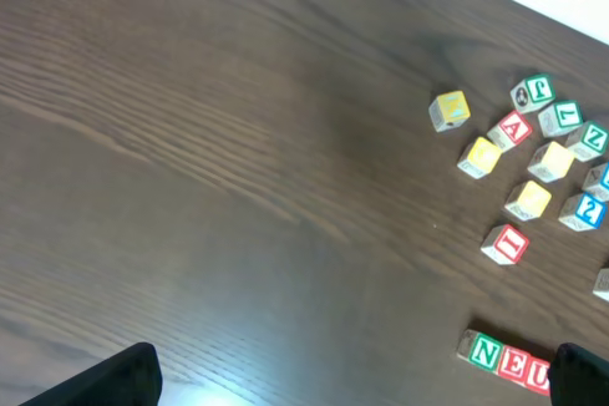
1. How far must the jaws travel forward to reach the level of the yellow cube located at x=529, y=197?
12.8 in
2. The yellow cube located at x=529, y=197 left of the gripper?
No
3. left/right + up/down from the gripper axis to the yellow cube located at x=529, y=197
Right: 7.4 in, down: 3.5 in
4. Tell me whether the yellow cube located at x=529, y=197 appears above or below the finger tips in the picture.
Above
